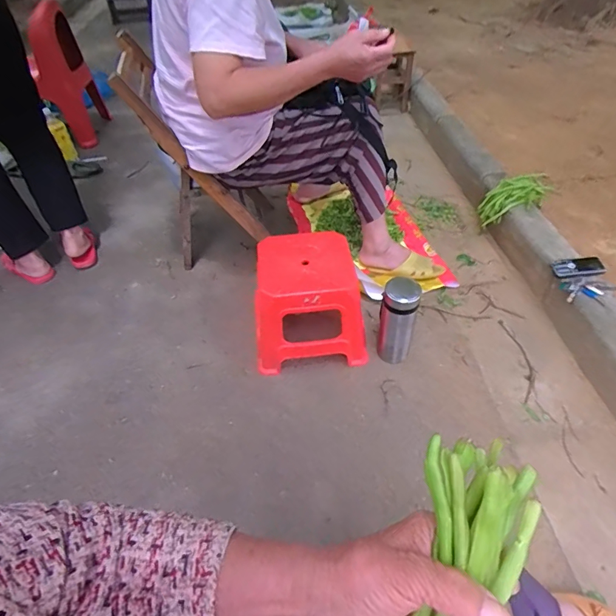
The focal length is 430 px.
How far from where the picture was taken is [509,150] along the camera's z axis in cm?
167.5

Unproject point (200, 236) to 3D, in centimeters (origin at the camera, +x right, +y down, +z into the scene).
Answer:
(-37.8, -25.0, 150.5)

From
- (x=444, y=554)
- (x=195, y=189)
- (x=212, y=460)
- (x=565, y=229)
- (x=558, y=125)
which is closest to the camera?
(x=444, y=554)

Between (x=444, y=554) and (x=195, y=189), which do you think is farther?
(x=195, y=189)

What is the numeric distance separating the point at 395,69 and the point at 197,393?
1.898 metres

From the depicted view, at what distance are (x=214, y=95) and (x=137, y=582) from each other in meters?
0.808

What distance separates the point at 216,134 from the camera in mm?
1025

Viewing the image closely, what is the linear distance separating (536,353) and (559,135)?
1.137m

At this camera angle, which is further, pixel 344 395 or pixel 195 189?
pixel 195 189

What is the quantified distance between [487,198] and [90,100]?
6.768 ft

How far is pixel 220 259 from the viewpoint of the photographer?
4.627 ft

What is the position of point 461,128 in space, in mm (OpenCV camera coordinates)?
(573, -671, 1606)

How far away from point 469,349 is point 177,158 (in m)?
0.906

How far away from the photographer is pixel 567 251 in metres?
1.191

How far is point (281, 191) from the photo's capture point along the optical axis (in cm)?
165.7

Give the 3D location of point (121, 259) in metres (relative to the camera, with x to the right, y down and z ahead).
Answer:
(-0.622, -0.161, 1.435)

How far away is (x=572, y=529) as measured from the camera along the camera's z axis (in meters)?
0.817

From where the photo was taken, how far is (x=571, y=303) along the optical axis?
3.474 ft

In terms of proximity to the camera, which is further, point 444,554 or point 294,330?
point 294,330

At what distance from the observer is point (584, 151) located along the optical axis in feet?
5.413

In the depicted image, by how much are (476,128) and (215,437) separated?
161.2 centimetres

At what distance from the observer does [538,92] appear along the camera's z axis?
2.032 meters

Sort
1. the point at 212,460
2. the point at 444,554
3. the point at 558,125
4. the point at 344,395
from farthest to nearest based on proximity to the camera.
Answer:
the point at 558,125 → the point at 344,395 → the point at 212,460 → the point at 444,554
